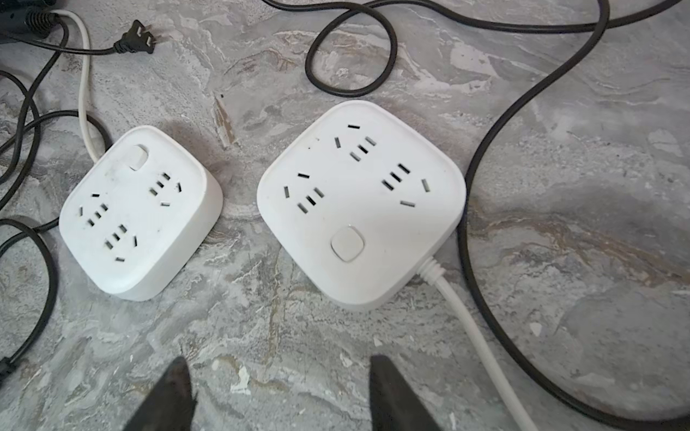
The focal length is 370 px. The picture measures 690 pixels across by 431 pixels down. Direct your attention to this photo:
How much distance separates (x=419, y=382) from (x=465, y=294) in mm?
49

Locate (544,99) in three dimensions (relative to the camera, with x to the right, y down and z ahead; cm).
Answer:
(12.4, -7.0, 25.1)

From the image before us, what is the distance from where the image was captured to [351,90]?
273mm

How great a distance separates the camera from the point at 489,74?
0.262m

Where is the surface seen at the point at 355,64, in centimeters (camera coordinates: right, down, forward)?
(0.7, -11.2, 28.1)

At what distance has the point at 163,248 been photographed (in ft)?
0.705

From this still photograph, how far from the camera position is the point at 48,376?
0.747 ft

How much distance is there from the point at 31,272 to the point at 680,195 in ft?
1.378

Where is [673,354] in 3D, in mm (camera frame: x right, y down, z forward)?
(144, 55, 202)

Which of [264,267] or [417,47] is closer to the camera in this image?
[264,267]

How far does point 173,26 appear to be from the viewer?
1.075ft

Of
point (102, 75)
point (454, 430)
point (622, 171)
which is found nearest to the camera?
point (454, 430)

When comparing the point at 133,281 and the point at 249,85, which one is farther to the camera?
the point at 249,85

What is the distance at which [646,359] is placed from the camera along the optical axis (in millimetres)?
202

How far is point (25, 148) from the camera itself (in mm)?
301

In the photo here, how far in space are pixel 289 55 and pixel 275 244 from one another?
15.3 cm

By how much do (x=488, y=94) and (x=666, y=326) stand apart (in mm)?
143

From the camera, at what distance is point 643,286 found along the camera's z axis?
21.2 cm

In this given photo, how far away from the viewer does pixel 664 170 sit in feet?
0.749

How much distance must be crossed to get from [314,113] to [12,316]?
0.269 m

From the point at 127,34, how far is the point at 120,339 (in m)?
0.263

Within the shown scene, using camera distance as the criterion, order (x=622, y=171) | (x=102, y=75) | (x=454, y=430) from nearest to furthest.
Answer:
(x=454, y=430), (x=622, y=171), (x=102, y=75)

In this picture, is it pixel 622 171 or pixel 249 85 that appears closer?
pixel 622 171
